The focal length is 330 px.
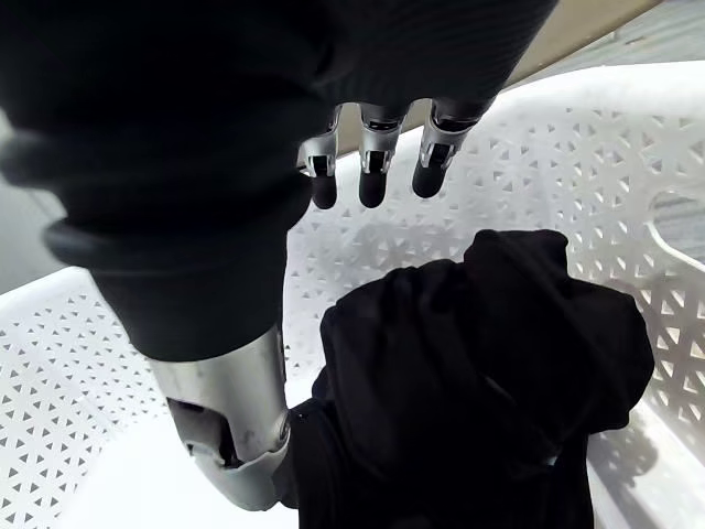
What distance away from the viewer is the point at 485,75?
6.8 cm

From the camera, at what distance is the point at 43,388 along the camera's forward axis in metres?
0.235

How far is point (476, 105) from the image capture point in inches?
3.42

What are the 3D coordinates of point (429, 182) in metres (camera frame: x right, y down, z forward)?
(0.040, -0.044, 0.156)

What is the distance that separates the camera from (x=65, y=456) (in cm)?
24.3

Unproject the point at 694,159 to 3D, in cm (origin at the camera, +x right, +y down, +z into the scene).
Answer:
(11.9, -4.0, 11.0)

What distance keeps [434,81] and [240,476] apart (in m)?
0.091

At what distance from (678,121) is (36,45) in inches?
6.57

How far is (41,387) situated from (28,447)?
4.1 centimetres

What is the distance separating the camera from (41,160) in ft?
0.134

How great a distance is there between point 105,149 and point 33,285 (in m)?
0.247

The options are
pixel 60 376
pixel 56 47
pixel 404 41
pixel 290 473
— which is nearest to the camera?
pixel 56 47

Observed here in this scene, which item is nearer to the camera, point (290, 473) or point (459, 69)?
point (459, 69)

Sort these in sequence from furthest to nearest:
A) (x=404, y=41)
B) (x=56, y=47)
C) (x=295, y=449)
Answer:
(x=295, y=449) → (x=404, y=41) → (x=56, y=47)

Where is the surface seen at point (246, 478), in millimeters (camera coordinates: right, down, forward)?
(-20, 43, 70)

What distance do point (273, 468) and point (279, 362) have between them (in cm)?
2.6

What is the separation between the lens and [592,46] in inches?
9.39

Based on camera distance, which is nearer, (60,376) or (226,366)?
(226,366)

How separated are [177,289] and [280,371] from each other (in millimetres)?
29

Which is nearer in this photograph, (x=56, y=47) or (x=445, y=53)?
(x=56, y=47)

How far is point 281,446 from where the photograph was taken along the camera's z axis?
0.242 feet

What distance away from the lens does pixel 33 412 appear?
230 millimetres

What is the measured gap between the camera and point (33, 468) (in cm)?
22.5
